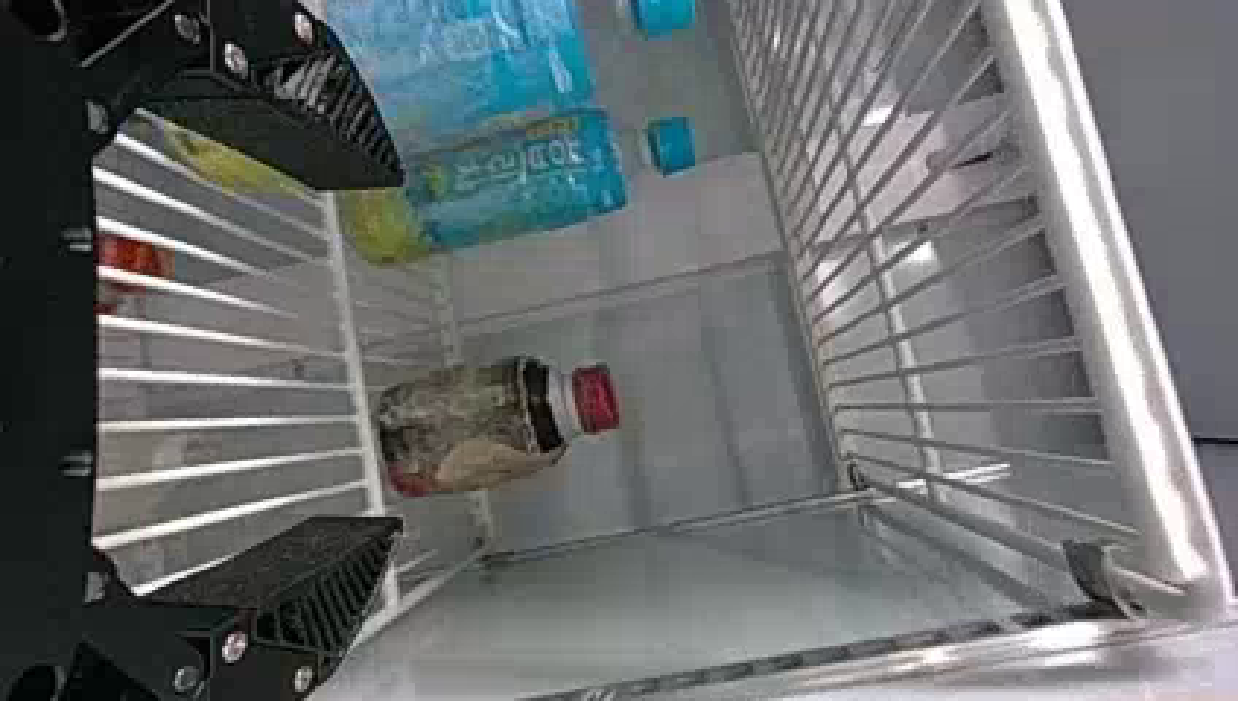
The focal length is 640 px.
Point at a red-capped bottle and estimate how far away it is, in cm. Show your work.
Position in the image: (480, 424)
Endpoints: (381, 445), (615, 398)
Span in the image = √((615 - 381)² + (445 - 398)²) = 239 px
Actual span ≈ 12.9 cm
Depth = focal length × actual span / span in the image = 640 × 12.9 / 239 = 34.5 cm
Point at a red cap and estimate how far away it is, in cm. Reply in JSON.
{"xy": [591, 378], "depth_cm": 34.0}
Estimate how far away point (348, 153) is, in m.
0.154
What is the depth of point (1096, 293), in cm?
15.1
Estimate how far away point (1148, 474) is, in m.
0.147
